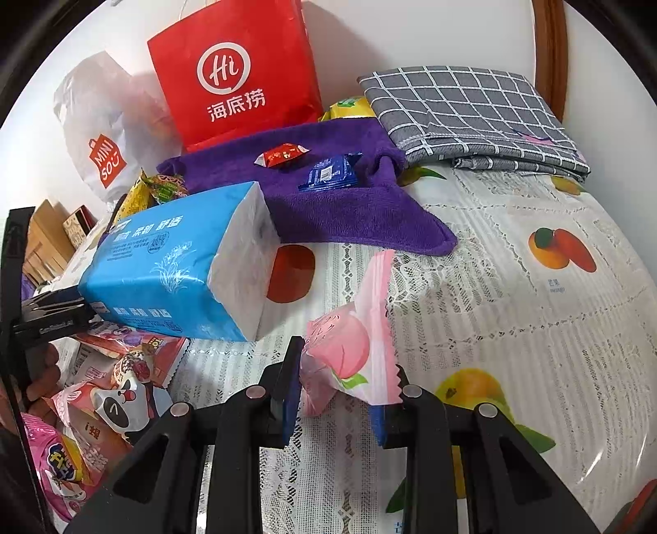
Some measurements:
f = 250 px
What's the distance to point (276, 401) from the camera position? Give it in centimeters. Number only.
7.2
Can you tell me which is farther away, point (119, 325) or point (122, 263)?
point (119, 325)
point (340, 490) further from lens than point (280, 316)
no
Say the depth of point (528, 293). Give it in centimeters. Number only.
12.8
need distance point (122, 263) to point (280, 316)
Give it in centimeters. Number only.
11.0
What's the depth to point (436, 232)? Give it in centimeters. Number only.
15.7
